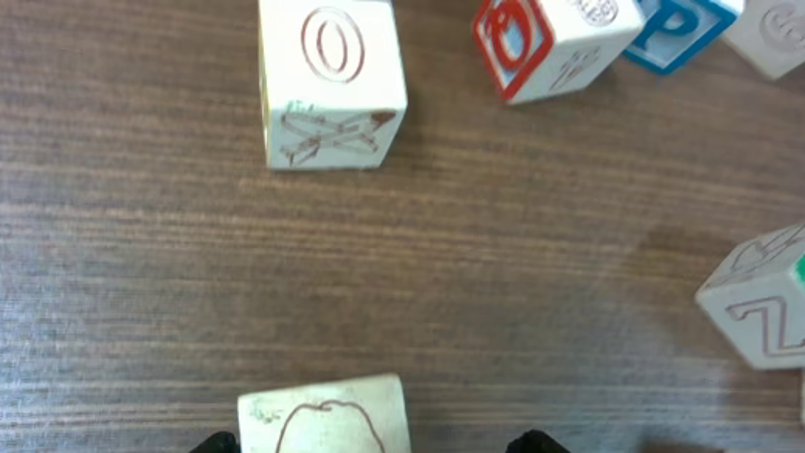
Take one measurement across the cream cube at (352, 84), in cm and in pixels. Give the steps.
Actual span ≈ 3.2 cm
Edges: (261, 84), (404, 84)
Span in the image = 404 − 261 = 143 px
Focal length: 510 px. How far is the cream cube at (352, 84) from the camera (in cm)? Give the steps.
Depth = focal length × actual span ÷ span in the image = 510 × 3.2 ÷ 143 = 11.4 cm
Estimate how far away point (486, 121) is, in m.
0.152
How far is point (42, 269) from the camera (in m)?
0.115
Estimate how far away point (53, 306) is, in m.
0.113
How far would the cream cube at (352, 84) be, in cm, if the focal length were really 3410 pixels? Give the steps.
Depth = focal length × actual span ÷ span in the image = 3410 × 3.2 ÷ 143 = 76.3 cm
